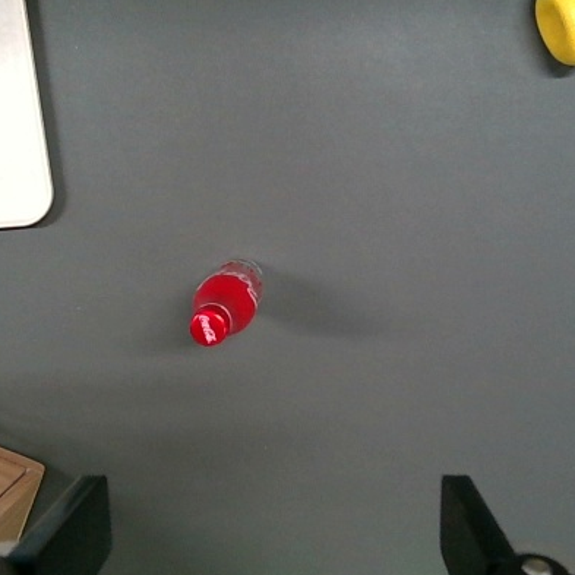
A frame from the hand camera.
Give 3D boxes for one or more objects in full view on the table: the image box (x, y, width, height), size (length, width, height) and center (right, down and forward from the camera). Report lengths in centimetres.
- red bottle: [190, 259, 72, 88]; [4.5, 4.2, 19.2]; [-4.7, 0.2, 49.2] cm

